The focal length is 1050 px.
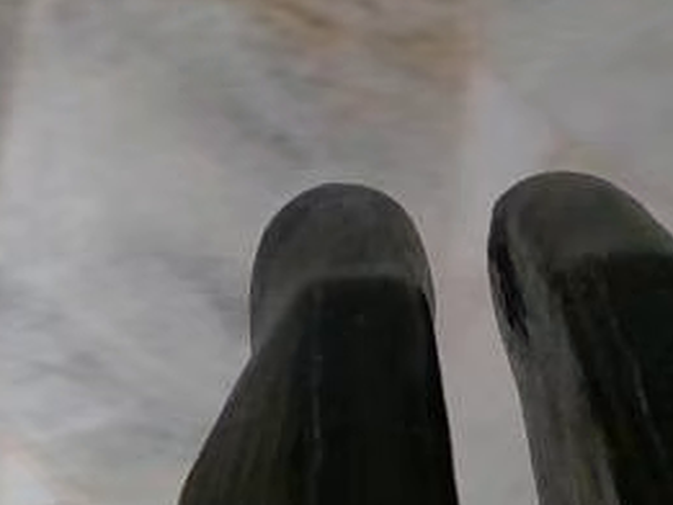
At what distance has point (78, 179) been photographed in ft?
2.313

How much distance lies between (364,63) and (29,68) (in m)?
0.235

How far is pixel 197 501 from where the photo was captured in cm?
6.9

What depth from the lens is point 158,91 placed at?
710 millimetres

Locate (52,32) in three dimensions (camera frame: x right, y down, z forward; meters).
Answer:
(-0.200, -0.155, 0.723)

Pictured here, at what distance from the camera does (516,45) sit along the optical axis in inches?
27.45

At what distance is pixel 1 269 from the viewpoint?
0.700 m

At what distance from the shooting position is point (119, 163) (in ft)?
2.311

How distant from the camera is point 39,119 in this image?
713mm

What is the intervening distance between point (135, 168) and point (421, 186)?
0.637 ft

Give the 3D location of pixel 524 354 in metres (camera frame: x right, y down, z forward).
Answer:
(0.015, 0.008, 0.085)

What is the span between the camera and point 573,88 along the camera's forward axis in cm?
69.0

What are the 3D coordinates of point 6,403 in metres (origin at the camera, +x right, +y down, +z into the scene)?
(-0.217, 0.099, 0.687)

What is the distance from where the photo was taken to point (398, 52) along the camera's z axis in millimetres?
702
